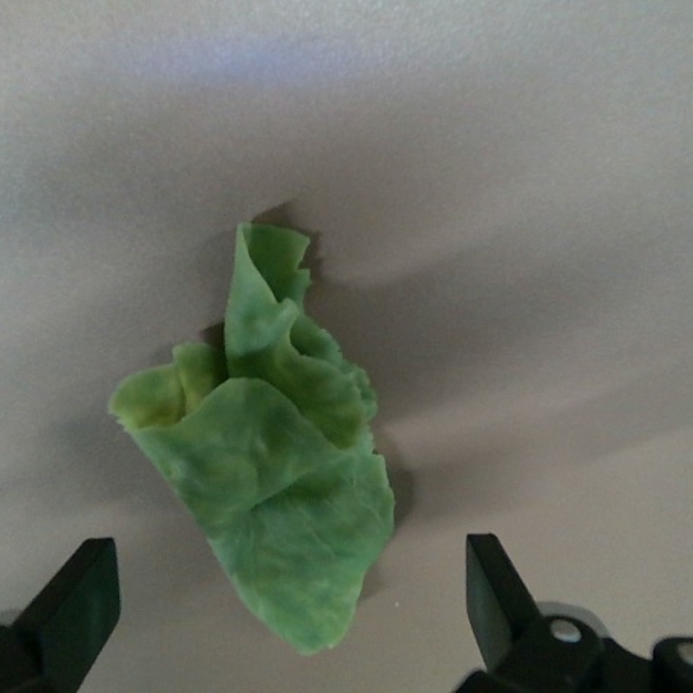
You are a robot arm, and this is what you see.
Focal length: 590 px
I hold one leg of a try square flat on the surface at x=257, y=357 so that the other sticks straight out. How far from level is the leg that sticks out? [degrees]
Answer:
about 64 degrees
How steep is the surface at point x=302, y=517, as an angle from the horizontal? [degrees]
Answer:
about 7 degrees
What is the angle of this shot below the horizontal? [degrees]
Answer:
about 64 degrees
